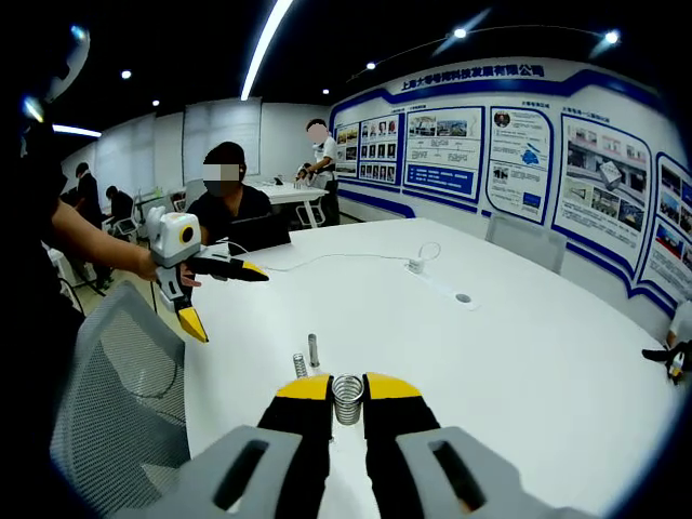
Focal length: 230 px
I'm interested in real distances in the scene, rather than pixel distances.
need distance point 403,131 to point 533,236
Around 2.53 metres.
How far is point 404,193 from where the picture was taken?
Roughly 2.98 metres from the viewpoint.
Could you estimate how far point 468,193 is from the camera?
Somewhere near 2.10 metres.
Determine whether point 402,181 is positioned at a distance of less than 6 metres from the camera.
Yes.
